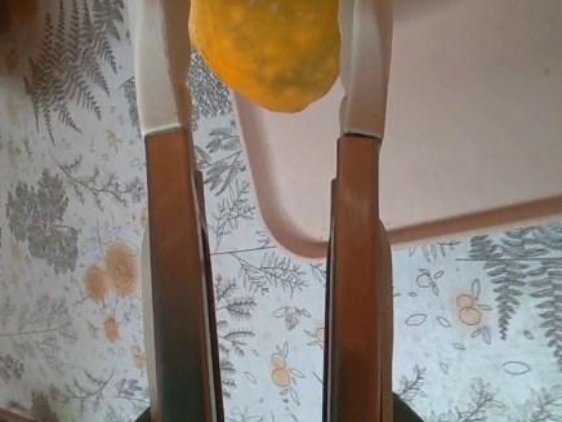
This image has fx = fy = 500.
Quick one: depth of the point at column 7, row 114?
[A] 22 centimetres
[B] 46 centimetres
[B]
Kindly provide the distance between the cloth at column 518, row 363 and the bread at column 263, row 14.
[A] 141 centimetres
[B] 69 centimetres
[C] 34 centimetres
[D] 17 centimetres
[D]
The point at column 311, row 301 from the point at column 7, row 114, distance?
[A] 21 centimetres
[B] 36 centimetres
[B]
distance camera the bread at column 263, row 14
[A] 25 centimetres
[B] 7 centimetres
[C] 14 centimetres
[C]
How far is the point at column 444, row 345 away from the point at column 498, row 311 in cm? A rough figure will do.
3 centimetres
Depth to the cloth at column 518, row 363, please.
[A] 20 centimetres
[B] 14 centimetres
[A]
